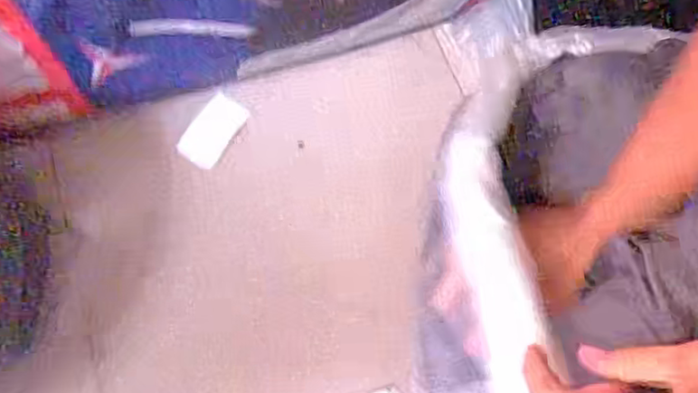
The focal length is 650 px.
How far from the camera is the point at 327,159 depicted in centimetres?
104.5

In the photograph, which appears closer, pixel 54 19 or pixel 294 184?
pixel 54 19

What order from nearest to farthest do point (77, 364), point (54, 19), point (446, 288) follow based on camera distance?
1. point (446, 288)
2. point (54, 19)
3. point (77, 364)

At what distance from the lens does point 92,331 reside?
925mm

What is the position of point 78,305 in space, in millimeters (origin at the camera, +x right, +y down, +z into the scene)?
(-385, 155, 927)

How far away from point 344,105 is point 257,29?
0.192m

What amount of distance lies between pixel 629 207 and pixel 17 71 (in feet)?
2.498

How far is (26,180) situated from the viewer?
35.84 inches

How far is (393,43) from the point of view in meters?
1.023

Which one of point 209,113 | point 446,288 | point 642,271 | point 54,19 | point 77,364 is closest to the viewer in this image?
point 642,271

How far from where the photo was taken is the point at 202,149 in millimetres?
998

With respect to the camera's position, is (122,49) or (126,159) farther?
(126,159)

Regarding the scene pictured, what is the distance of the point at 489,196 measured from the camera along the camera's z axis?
43.0 cm

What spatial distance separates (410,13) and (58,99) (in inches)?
20.48

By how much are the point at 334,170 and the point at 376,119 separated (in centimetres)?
10.7

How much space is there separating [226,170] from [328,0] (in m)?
0.302

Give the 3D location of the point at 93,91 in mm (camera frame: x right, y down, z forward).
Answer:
(-354, -146, 904)

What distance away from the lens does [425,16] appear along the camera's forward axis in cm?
99.5

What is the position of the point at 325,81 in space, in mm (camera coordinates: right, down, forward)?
(-38, -182, 1029)

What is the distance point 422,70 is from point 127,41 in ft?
1.462

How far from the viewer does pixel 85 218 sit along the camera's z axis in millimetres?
949

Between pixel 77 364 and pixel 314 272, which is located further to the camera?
pixel 314 272

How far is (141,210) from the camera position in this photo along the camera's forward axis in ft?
3.208
